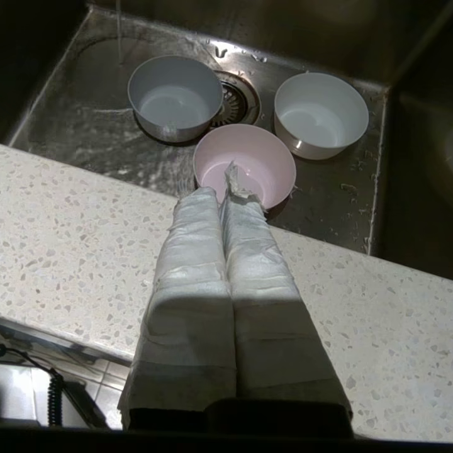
<question>Quick check: the whitish-mint bowl located at [320, 114] wider than 0.08 metres? (yes/no)</question>
<answer>Yes.</answer>
<question>Let me check the distance from the whitish-mint bowl located at [320, 114] to the drain strainer. A rough figure will do.</question>
<answer>0.12 metres.</answer>
<question>Range to the pale blue-grey bowl located at [175, 96]? A rough figure will do.</question>
<answer>0.57 metres.</answer>
